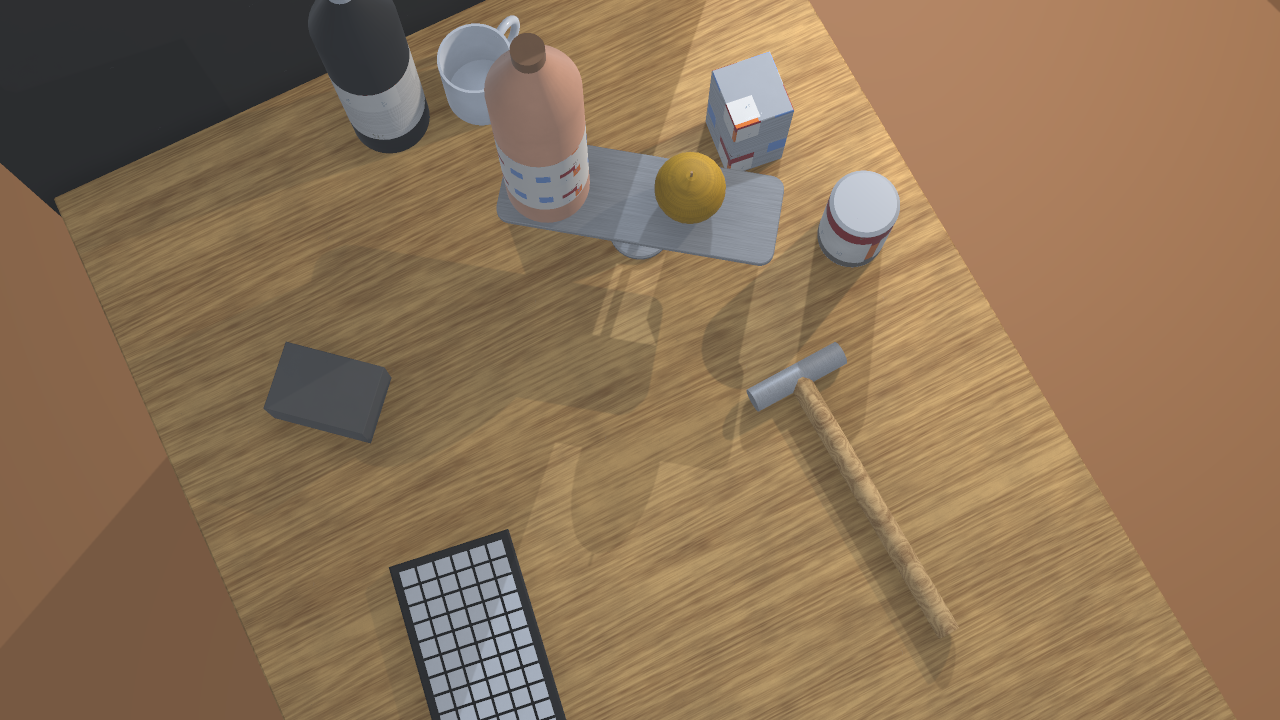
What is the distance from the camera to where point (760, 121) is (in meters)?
1.50

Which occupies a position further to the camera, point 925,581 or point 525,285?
point 525,285

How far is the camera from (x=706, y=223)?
4.935 feet

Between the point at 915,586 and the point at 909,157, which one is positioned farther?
the point at 909,157

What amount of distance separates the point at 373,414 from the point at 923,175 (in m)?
1.35

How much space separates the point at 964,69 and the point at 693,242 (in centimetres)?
129.5

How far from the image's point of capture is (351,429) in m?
1.50

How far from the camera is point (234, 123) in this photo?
1639mm

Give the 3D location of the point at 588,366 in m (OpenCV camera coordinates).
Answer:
(-0.056, 0.007, 1.572)

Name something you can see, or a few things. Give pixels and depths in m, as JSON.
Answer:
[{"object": "box", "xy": [748, 113], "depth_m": 1.502}]

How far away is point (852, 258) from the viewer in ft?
5.14

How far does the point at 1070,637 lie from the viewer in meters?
1.50

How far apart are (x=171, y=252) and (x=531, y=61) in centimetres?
59.5

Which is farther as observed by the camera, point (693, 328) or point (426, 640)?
point (693, 328)

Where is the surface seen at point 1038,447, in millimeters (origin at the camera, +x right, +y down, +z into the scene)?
(429, 94, 1553)

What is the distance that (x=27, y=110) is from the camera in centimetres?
143.9

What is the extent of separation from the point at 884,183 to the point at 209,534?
0.80m

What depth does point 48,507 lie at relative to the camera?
7.893 feet
